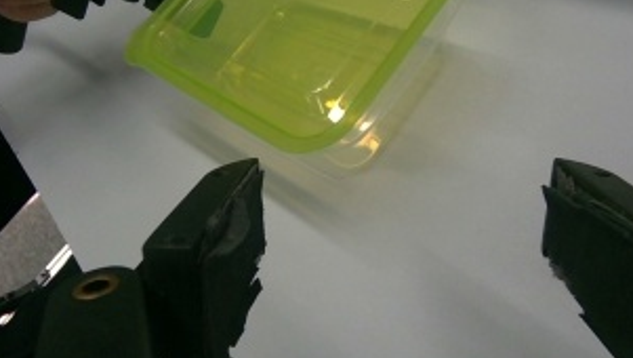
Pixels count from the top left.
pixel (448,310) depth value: 7 in
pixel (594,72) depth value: 7 in
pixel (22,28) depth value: 11 in
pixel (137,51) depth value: 10 in
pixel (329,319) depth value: 7 in
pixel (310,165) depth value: 9 in
